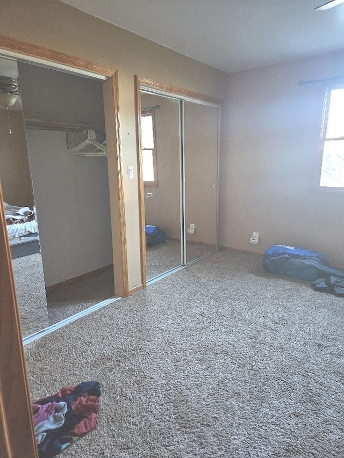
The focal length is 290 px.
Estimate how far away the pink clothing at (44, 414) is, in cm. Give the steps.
Opposite edges: (34, 403), (34, 427)
Physical size ≈ 12.8 cm
Size in pixels = 427 − 403 = 24 px
Depth = focal length × physical size / size in pixels = 290 × 12.8 / 24 = 154.7 cm
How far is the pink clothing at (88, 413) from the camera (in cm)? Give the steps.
Opposite edges: (85, 394), (80, 436)
Physical size ≈ 24.1 cm
Size in pixels = √((85 − 80)² + (436 − 394)²) = 42 px
Depth = focal length × physical size / size in pixels = 290 × 24.1 / 42 = 166.4 cm
